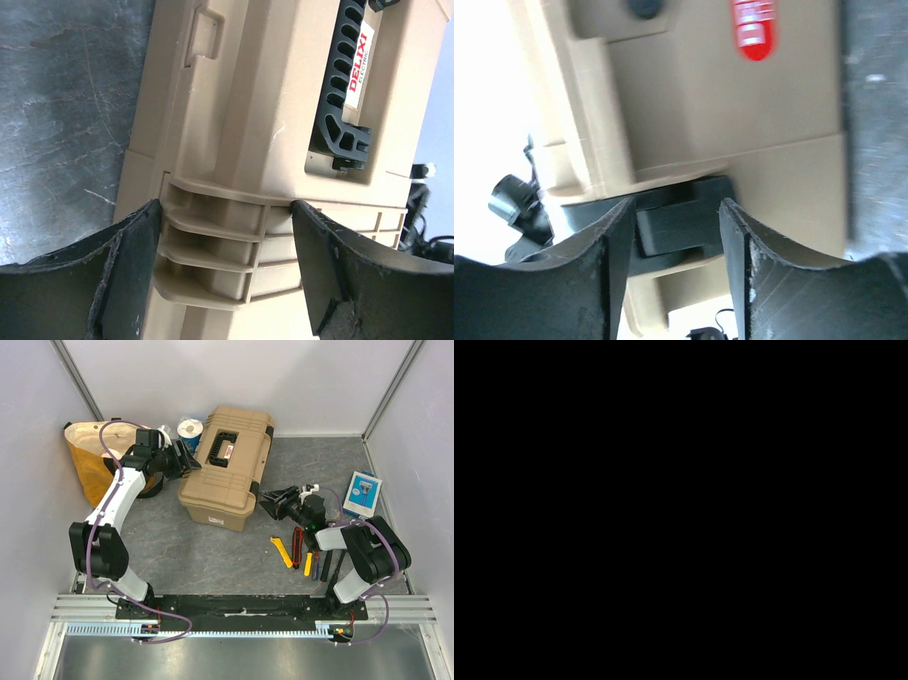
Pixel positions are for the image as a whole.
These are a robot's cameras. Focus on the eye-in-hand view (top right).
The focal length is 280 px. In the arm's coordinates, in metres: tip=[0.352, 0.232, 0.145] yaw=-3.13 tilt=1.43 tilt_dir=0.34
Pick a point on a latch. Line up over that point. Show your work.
Latch: at (681, 221)
Where the gripper would land: (904, 168)
Error right in the picture ≈ 0.006 m (measured parallel to the ground, though from here the point appears left of the landing spot)
Error up in the picture ≈ -0.023 m
Picture right, in the arm's axes = (cos(yaw), sin(yaw)) = (cos(-3.13), sin(-3.13)) = (-1.000, -0.012)
Picture up, in the arm's axes = (-sin(yaw), cos(yaw)) = (0.012, -1.000)
Move = error right · picture right + error up · picture up = 0.006 · (-1.000, -0.012) + (-0.023) · (0.012, -1.000) = (-0.006, 0.023) m
Target = tip + move = (0.352, 0.232) + (-0.006, 0.023) = (0.346, 0.255) m
Distance to move = √((-0.006)² + 0.023²) = 0.024 m
Lined up before the move (within 0.02 m)? 0.024 ≥ 0.02, so no
